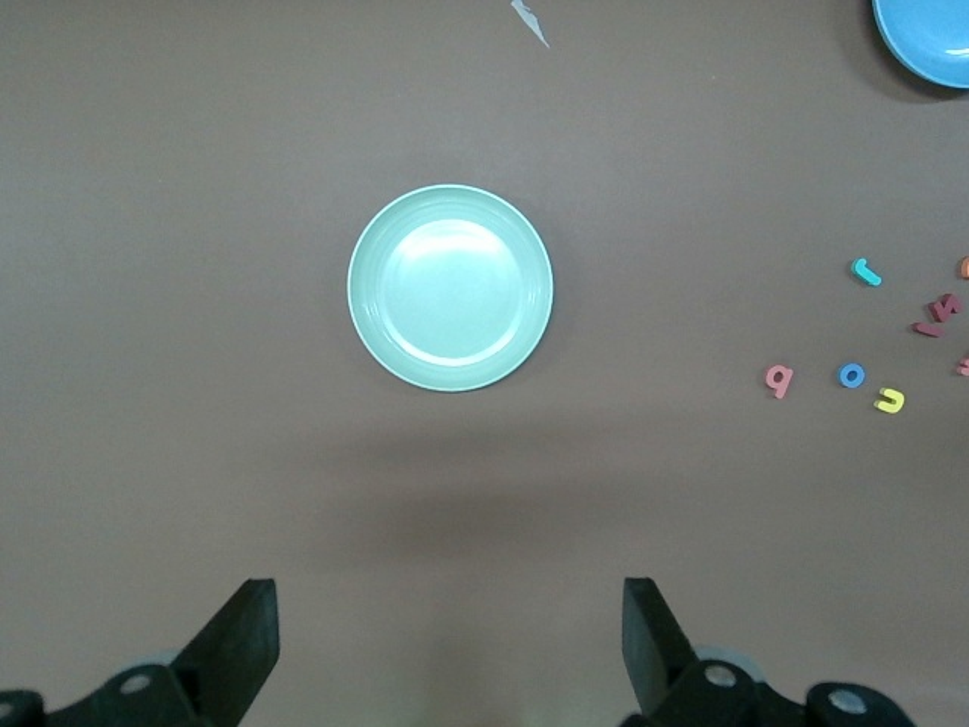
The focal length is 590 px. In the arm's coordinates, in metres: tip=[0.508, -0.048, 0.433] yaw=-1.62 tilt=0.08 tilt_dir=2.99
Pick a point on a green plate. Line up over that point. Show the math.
Green plate: at (448, 280)
Going straight down, the gripper lands at: (482, 358)
Gap right in the image ≈ -0.031 m
Gap up in the image ≈ 0.078 m
Image right, in the arm's axes = (cos(yaw), sin(yaw)) = (cos(-1.62), sin(-1.62)) = (-0.049, -0.999)
Image up, in the arm's axes = (-sin(yaw), cos(yaw)) = (0.999, -0.049)
Move = gap right × image right + gap up × image up = -0.031 × (-0.049, -0.999) + 0.078 × (0.999, -0.049) = (0.079, 0.027) m
Goal = tip + move = (0.508, -0.048) + (0.079, 0.027) = (0.587, -0.021) m
Length of the move = √(0.079² + 0.027²) = 0.083 m
Lined up before the move (within 0.02 m)? 0.083 ≥ 0.02, so no
